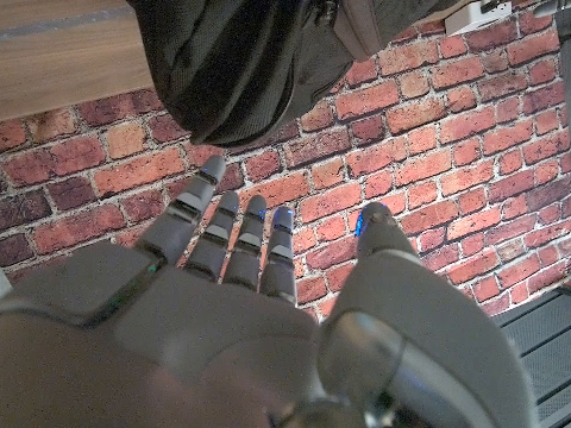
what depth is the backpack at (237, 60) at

Looks like 6.9 inches.

